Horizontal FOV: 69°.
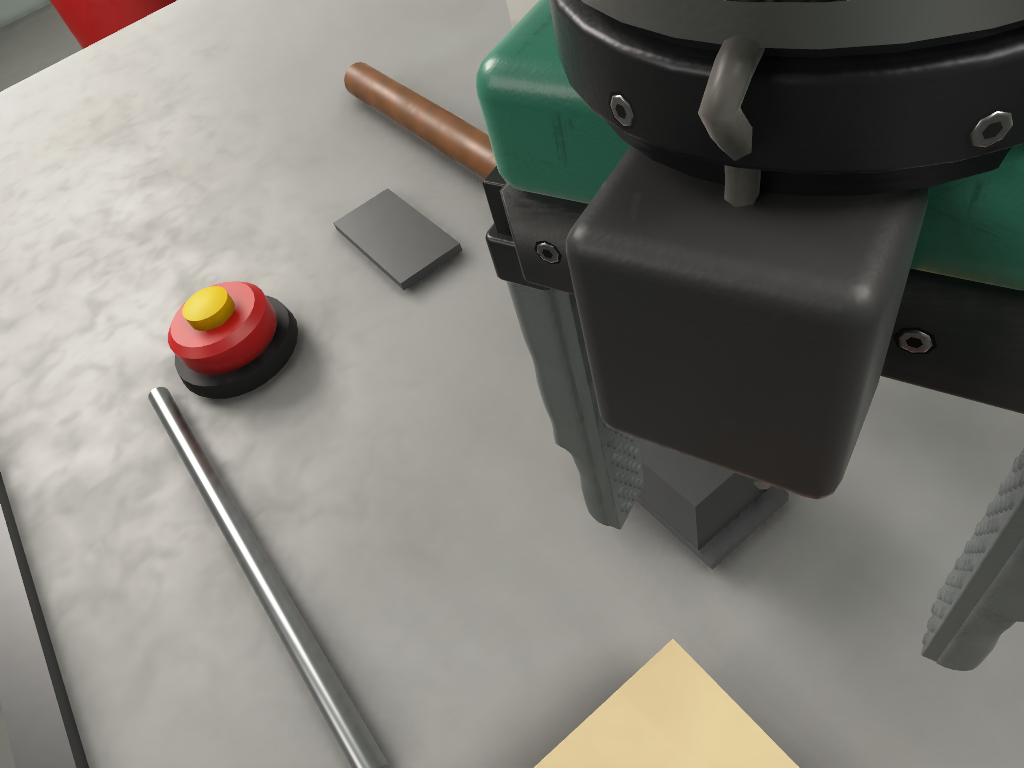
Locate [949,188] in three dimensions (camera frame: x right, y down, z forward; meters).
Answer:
(0.043, -0.019, 0.074)

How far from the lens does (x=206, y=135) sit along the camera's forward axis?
850mm

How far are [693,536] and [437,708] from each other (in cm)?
16.3

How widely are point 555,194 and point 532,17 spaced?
0.90 inches

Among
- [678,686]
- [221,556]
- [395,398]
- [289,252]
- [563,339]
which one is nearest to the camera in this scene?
[563,339]

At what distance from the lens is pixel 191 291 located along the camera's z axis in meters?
0.672

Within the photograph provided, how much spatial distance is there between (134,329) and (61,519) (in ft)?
0.617

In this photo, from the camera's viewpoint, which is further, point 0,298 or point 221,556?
point 0,298

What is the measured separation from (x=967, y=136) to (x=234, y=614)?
47.4 cm

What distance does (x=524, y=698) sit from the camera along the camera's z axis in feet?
1.272

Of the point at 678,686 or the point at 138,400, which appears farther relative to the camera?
the point at 138,400

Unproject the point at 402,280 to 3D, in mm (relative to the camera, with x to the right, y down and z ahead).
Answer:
(-88, -83, 599)

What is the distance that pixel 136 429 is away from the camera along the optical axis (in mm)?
577

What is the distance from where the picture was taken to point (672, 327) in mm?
78

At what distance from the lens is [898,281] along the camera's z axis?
70mm

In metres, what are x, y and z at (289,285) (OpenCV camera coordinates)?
(-0.192, -0.085, 0.645)

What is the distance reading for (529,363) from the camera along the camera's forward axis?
52.9cm

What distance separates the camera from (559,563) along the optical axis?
430 mm

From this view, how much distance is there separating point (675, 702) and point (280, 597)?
0.242 m

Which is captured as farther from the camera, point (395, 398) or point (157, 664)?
point (395, 398)

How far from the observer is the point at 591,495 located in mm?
204

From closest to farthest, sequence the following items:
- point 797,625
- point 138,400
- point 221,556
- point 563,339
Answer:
point 563,339 < point 797,625 < point 221,556 < point 138,400

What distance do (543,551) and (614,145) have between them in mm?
368
